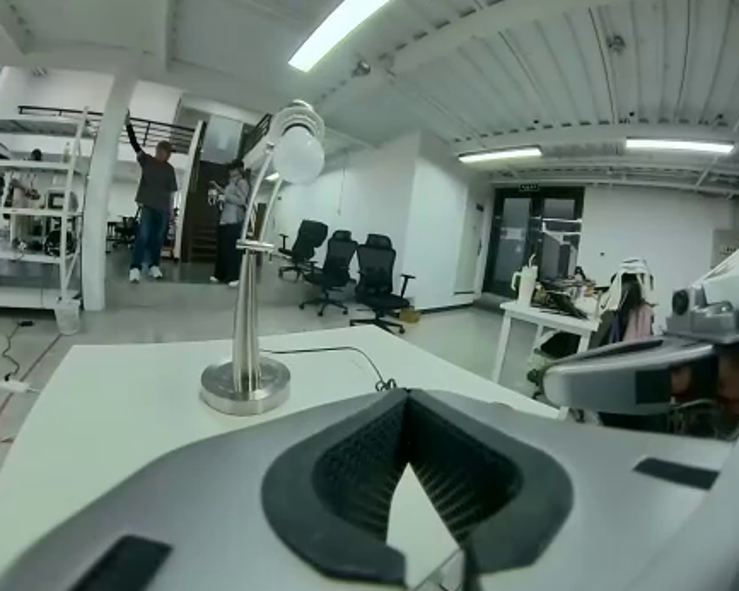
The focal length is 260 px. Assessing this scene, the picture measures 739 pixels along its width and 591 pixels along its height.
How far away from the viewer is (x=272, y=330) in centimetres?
270.2

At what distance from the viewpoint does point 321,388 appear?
47.0cm

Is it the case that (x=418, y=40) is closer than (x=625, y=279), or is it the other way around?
(x=625, y=279)

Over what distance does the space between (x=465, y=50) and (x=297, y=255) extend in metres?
3.776

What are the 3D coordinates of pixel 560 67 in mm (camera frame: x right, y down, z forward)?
(1664, -2016, 1384)

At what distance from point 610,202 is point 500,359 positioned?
388.1cm

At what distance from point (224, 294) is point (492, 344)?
3449 millimetres

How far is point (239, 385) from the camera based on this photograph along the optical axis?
1.287 feet

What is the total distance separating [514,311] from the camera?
1507 millimetres

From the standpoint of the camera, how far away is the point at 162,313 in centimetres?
250.7

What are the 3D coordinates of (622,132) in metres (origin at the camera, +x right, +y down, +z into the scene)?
(2.879, -1.827, 1.766)

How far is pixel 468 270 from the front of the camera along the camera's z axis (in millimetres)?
4715

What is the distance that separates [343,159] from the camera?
4.606 m

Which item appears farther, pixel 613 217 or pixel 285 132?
pixel 613 217

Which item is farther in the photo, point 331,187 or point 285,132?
point 331,187

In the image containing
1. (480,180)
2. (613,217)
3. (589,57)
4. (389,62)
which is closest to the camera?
(589,57)

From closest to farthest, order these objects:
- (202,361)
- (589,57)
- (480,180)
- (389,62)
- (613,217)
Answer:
(202,361) < (589,57) < (389,62) < (613,217) < (480,180)

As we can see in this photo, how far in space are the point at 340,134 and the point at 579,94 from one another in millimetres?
3262

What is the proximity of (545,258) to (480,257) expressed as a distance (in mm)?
3471

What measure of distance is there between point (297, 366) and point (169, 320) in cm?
267.8

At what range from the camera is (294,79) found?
2427 millimetres

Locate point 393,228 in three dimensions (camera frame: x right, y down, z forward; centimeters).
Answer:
(34.6, -100.1, 371.5)

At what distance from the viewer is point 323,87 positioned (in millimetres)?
2584
